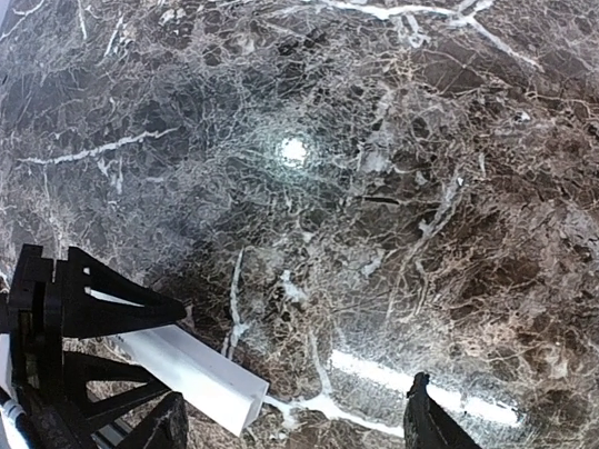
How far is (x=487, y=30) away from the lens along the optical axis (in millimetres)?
158

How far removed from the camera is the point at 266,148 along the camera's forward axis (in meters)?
0.211

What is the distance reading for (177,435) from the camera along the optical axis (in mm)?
83

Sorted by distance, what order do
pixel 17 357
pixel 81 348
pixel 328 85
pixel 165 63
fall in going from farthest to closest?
pixel 81 348 → pixel 165 63 → pixel 328 85 → pixel 17 357

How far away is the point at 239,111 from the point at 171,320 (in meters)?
0.130

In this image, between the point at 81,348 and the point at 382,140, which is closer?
the point at 382,140

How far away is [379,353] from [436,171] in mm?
94

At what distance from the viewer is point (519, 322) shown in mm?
152

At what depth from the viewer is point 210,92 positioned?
0.230 meters

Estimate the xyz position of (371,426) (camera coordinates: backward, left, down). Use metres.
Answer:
(-0.182, -0.039, 0.108)

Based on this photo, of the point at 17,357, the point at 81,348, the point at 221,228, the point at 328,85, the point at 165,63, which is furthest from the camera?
the point at 81,348

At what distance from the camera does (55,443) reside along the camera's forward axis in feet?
0.357

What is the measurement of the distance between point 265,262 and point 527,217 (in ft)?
0.454

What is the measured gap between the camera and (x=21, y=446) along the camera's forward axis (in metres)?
0.105

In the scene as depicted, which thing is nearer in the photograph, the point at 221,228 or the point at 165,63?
the point at 221,228

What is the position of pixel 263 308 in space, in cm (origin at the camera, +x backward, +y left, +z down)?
(-21.1, 2.0, 4.7)

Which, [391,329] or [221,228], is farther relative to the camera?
[221,228]

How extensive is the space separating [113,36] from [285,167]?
0.221m

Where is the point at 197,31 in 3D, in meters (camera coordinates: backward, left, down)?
(-0.237, 0.072, -0.135)

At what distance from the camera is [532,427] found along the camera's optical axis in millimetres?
145

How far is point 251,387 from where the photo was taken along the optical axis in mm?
199

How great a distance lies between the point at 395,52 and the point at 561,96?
87 mm

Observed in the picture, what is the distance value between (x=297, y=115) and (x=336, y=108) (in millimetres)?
23
